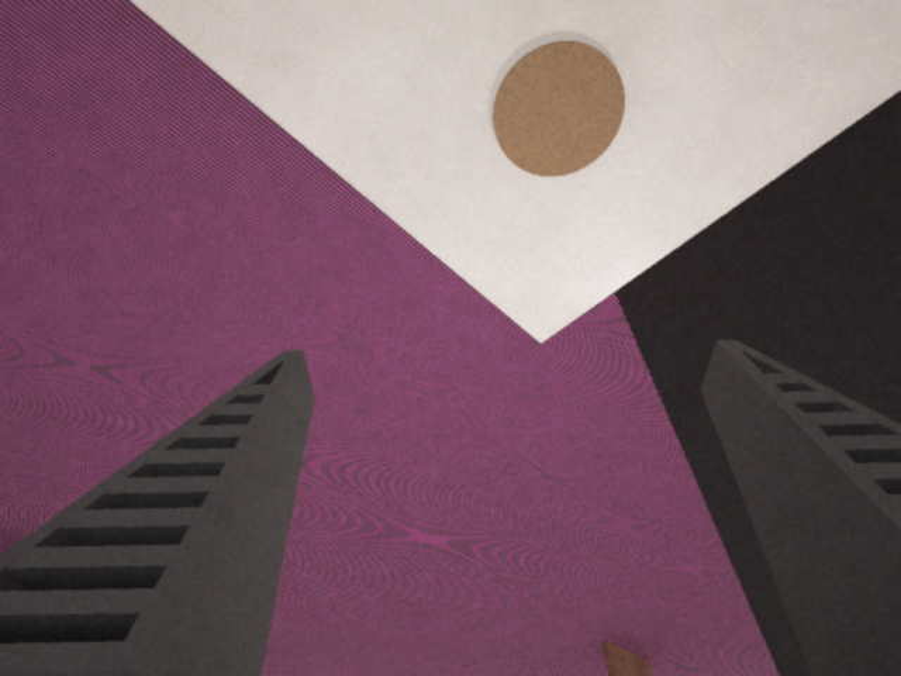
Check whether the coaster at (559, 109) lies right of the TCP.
Yes
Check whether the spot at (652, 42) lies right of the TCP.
Yes
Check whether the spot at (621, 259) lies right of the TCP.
Yes
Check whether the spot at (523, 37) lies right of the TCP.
Yes
